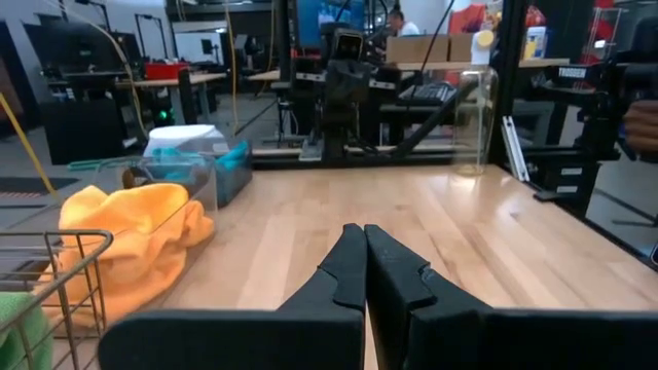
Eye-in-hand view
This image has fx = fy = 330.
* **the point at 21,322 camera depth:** 0.21 m.
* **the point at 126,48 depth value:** 4.30 m.
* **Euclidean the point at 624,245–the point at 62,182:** 4.26 m.
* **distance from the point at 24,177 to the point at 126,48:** 1.97 m.
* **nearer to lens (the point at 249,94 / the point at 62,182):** The point at 62,182.
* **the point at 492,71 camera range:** 0.63 m.
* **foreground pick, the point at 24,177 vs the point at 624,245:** The point at 624,245.
